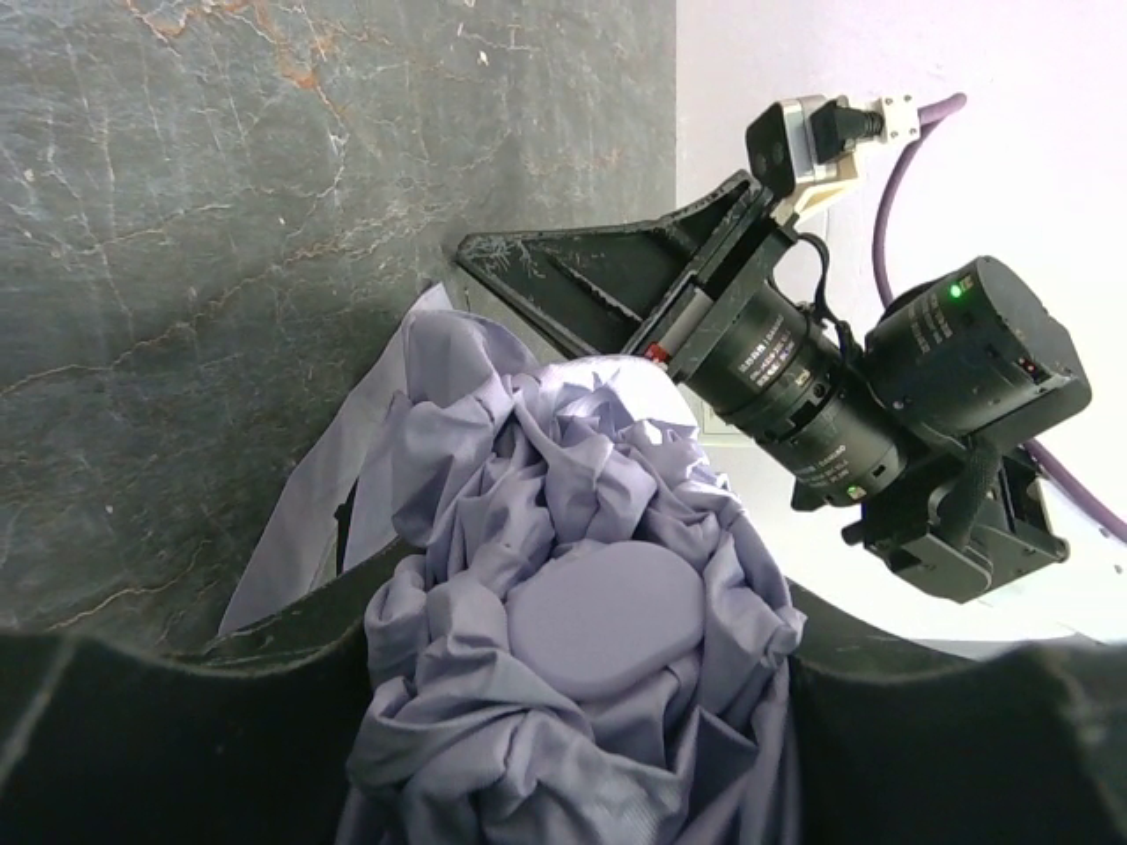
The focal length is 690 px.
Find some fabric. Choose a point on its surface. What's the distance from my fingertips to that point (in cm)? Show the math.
Where the fingertips would meet: at (564, 515), depth ≈ 14.9 cm
Fabric: at (525, 465), depth ≈ 10.7 cm
Ahead = object depth − fingertip depth = 10.7 − 14.9 = -4.2 cm
Right of the fingertips ≈ -0.5 cm
Down from the fingertips ≈ -1.3 cm
Total distance = √(ahead² + right² + down²) = √((-4.2)² + (-0.5)² + (-1.3)²) = 4.4 cm
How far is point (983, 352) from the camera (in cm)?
24.4
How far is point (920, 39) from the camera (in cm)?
72.6
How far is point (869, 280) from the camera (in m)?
0.761
